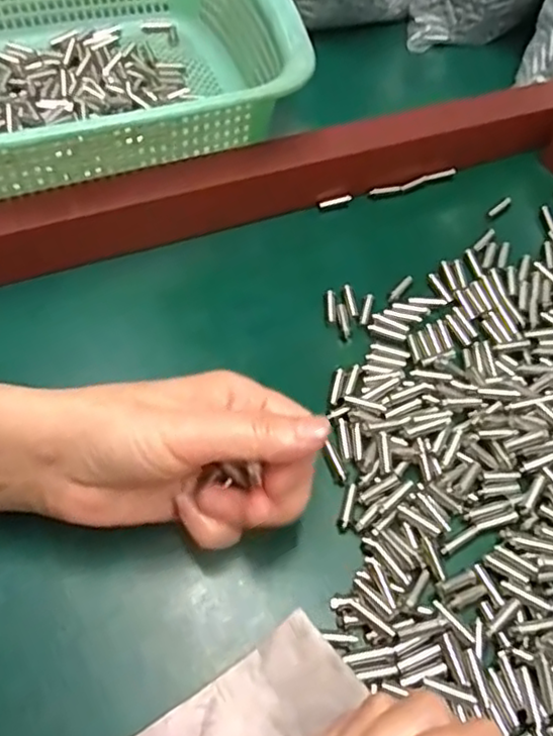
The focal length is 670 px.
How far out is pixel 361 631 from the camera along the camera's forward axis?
11.09 inches

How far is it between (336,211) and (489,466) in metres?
0.184

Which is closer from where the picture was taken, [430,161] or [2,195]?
[2,195]

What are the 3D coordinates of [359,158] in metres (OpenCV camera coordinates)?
(0.051, -0.128, 0.393)

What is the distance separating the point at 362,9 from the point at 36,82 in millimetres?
245

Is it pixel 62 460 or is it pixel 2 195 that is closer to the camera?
pixel 62 460

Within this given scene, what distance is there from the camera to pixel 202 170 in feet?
1.226

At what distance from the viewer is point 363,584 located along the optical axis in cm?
28.7

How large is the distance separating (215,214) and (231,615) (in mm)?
218

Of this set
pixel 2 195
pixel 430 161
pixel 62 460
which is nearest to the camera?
pixel 62 460

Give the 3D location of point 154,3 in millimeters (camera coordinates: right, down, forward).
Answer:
(-90, -275, 486)

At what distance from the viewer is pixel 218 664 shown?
276 mm

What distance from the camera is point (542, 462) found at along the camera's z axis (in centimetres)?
31.7

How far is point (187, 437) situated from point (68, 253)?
0.172m

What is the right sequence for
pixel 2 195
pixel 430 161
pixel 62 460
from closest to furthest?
pixel 62 460 → pixel 2 195 → pixel 430 161

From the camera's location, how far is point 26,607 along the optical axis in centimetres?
28.4

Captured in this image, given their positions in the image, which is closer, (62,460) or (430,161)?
(62,460)

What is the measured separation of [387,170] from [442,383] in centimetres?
15.2

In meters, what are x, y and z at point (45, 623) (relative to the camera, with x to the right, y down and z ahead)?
(-0.091, 0.100, 0.281)

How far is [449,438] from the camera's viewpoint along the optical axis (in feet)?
1.057

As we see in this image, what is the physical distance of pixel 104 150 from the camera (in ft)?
1.153

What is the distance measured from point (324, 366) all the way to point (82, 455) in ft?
0.463

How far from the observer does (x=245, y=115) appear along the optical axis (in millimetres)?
369
